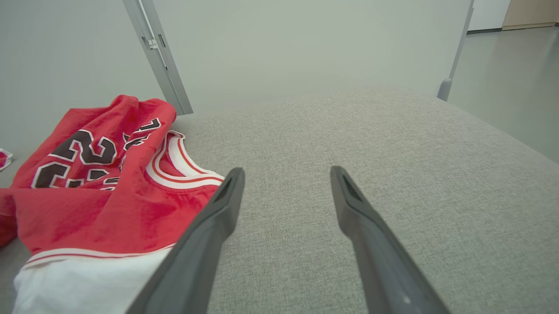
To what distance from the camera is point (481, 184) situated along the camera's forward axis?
0.727 ft

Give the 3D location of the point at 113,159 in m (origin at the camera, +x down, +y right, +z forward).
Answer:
(0.004, -0.219, 0.280)

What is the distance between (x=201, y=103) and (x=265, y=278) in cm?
71.3

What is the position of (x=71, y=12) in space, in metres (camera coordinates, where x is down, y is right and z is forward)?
(-0.402, -0.579, 0.565)

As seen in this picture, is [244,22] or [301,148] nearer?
[301,148]

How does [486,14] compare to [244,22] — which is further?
[486,14]

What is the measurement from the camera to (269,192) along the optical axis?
0.237 metres

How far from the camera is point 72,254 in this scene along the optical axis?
168 mm

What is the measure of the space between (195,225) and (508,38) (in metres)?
4.232

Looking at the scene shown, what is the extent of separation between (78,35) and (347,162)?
0.834m

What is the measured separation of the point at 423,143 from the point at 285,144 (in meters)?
0.185

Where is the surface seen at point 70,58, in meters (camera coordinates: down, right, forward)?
(-0.301, -0.641, 0.631)

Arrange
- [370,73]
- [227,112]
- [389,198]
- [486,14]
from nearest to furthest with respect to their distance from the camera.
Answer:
[389,198] < [227,112] < [370,73] < [486,14]

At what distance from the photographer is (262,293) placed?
0.163 meters

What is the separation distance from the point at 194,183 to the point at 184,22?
59.6 centimetres

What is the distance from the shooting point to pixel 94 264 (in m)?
0.158

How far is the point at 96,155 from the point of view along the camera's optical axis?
0.271 meters

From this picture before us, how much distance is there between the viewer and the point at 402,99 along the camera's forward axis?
1.330ft

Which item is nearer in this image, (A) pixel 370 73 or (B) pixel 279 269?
(B) pixel 279 269

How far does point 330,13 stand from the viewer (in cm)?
64.5

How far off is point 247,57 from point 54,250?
662 mm

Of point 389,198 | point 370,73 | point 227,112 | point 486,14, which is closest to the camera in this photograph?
point 389,198

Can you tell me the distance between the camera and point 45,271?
154 mm
